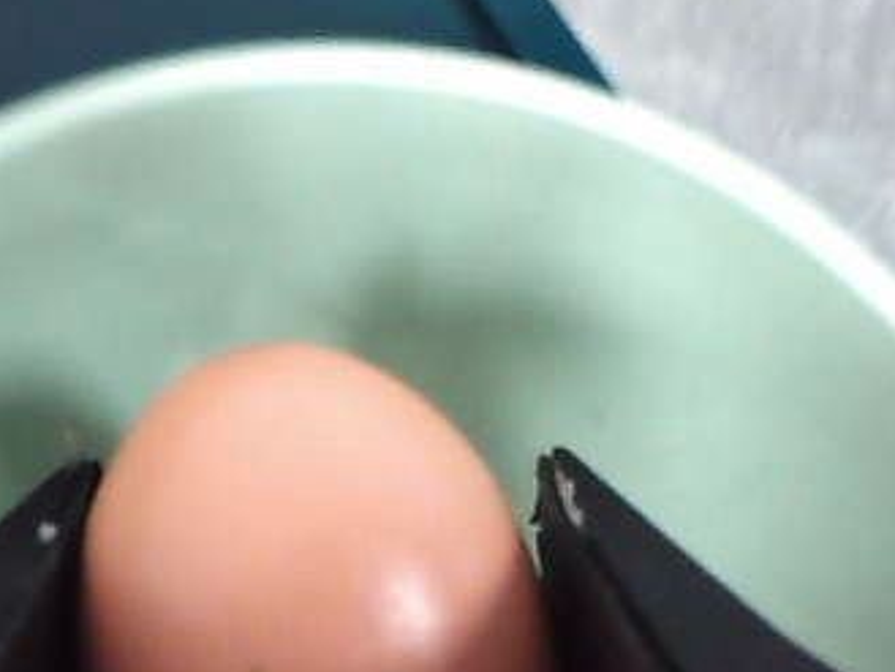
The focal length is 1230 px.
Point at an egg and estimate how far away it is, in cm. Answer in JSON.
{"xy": [322, 662], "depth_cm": 9.6}
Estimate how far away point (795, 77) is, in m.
0.19
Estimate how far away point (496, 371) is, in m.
0.14
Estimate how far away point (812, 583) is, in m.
0.13
